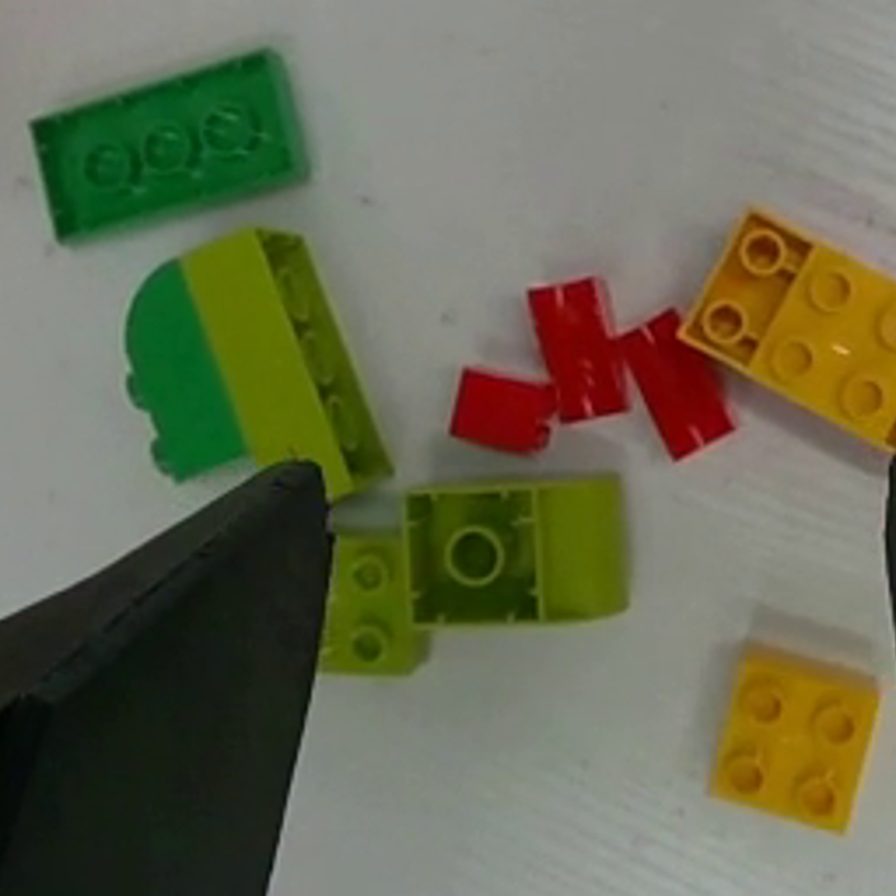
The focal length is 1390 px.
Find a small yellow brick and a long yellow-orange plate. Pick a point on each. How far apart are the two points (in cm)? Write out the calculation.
Small yellow brick: at (796, 729), depth: about 29.9 cm
Long yellow-orange plate: at (852, 334), depth: about 28.1 cm
Difference across the image: about 8.7 cm
Depth difference = 29.9 - 28.1 = 1.8 cm
Total distance = sqrt(difference across the image^2 + depth difference^2) = sqrt(8.7^2 + 1.8^2) = 8.9 cm
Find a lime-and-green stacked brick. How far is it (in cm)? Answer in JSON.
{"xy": [246, 362], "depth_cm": 30.6}
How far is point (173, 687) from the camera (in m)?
0.10
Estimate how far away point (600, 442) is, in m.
0.33
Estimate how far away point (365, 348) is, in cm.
33.4
